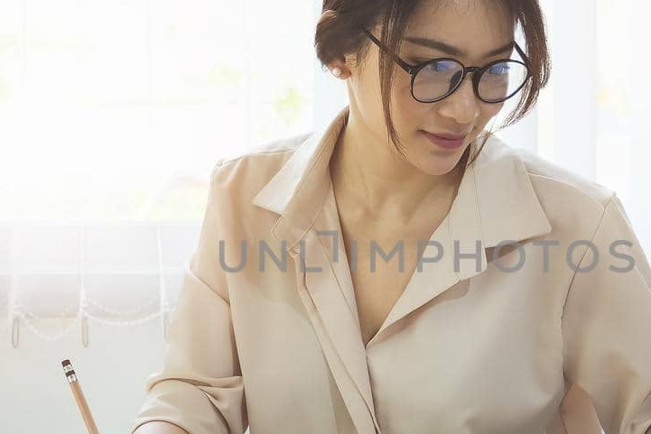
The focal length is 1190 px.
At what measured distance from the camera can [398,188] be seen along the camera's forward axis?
1582mm

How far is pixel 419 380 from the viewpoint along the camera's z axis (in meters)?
1.46

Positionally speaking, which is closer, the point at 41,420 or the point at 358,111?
the point at 358,111

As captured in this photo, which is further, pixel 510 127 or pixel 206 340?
pixel 510 127

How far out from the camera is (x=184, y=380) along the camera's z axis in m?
1.49

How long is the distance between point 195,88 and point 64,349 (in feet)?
1.74

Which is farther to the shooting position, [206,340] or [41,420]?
[41,420]

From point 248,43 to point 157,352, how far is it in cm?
59

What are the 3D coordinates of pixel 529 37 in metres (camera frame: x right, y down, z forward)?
(0.25, -0.22, 1.47)

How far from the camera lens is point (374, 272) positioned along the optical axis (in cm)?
155

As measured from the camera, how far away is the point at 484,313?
4.83 feet

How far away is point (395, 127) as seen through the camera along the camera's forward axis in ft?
4.80

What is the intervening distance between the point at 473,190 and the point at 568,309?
0.19 m

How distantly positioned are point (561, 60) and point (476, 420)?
880 mm

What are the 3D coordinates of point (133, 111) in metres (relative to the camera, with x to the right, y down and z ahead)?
(-0.34, -0.19, 2.14)

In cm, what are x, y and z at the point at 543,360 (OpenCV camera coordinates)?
(28, 18, 149)

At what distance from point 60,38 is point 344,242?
2.67ft

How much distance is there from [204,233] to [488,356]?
0.41 m

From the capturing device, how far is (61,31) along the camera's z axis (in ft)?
6.97

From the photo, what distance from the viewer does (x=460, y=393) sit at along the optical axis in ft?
4.76

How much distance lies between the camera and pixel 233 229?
157cm
